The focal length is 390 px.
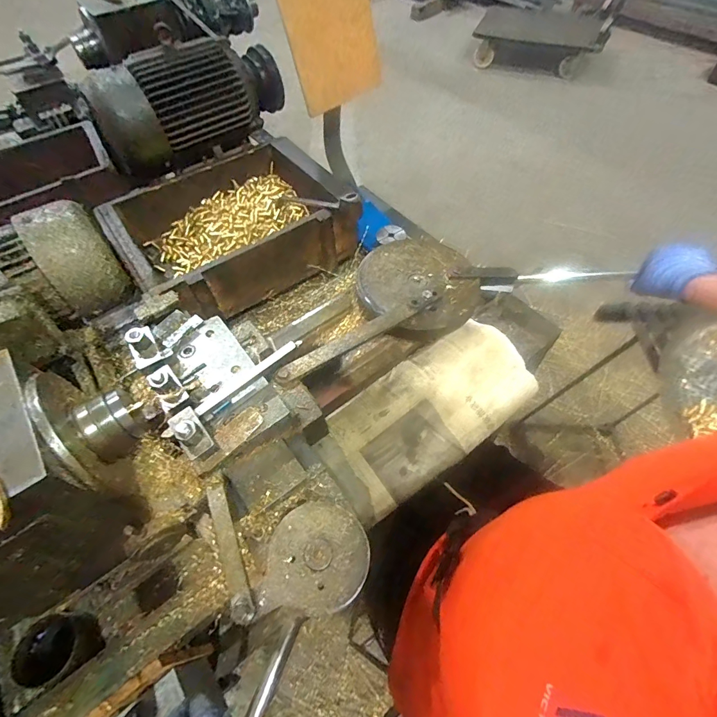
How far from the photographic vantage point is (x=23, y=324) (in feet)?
1.70

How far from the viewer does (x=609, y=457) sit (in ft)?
4.27

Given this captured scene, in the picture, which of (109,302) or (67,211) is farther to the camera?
(109,302)

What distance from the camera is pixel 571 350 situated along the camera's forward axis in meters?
1.58

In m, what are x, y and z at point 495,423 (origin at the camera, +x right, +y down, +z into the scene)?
(0.222, 0.106, 0.628)

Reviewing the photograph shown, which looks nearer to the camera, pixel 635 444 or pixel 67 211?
pixel 67 211

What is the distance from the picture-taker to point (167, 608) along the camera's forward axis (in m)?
0.51

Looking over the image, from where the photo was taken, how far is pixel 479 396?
627 mm

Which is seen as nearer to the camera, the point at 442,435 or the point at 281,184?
the point at 442,435

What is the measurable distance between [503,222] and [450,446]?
1786 millimetres

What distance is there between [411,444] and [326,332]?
8.62 inches

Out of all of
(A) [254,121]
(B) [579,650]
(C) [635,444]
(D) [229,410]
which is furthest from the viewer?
(C) [635,444]

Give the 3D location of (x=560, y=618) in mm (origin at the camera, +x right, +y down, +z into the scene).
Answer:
(113, 146, 217)

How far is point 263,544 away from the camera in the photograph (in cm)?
41.1

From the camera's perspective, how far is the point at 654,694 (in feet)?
0.50

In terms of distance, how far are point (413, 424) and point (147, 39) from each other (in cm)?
108.3

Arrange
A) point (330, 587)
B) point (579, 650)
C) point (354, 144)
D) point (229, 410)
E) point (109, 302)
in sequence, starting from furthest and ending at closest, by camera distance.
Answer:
point (354, 144) → point (109, 302) → point (229, 410) → point (330, 587) → point (579, 650)

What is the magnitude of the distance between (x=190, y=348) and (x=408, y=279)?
33.2 cm

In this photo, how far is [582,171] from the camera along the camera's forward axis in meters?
2.11

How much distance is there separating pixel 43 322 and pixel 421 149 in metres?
2.35

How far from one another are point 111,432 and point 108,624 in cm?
31.9

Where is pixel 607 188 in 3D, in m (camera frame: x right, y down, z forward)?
(1.383, -0.944, 2.154)

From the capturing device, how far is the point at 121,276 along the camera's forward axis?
61.3 cm
